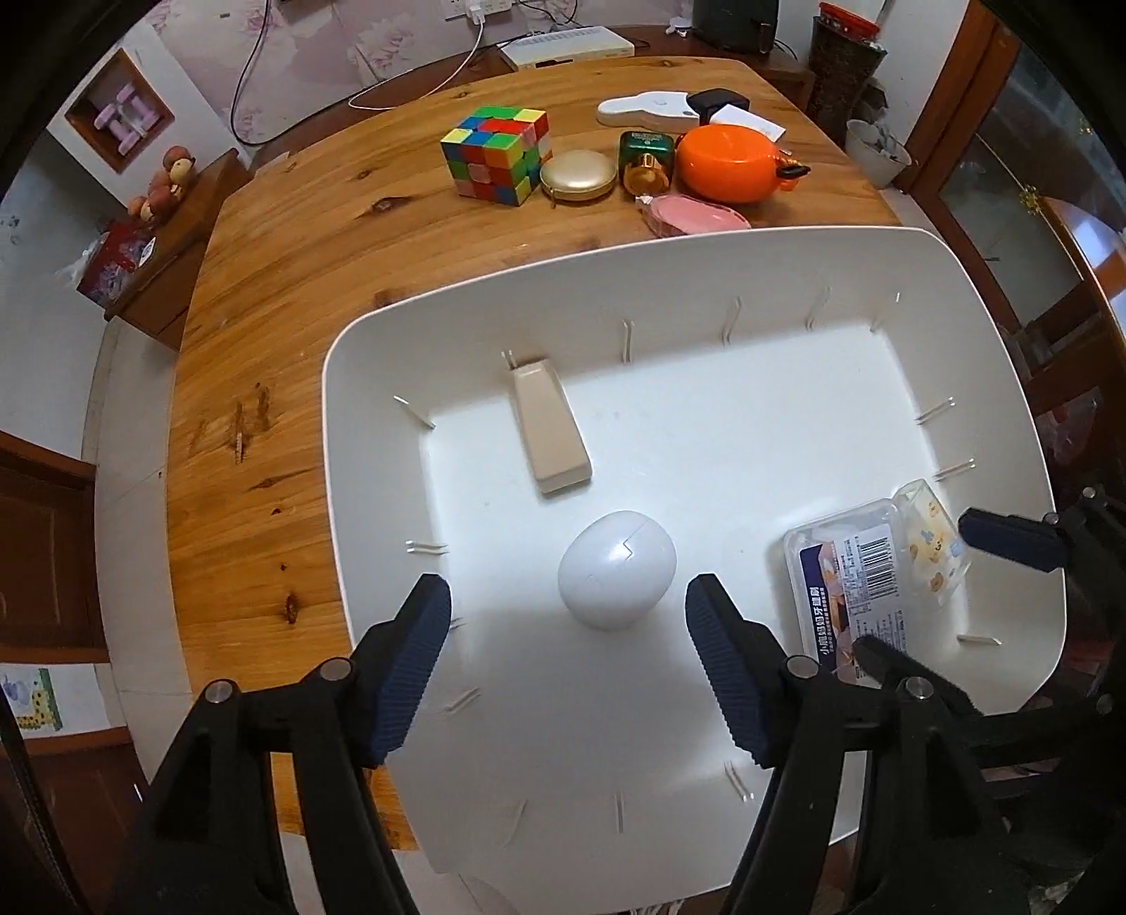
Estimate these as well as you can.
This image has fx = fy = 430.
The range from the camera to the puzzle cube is twenty-one centimetres.
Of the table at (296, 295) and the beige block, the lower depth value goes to the beige block.
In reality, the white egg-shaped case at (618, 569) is six centimetres wide.
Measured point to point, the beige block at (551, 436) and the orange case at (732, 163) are twenty-one centimetres apart.
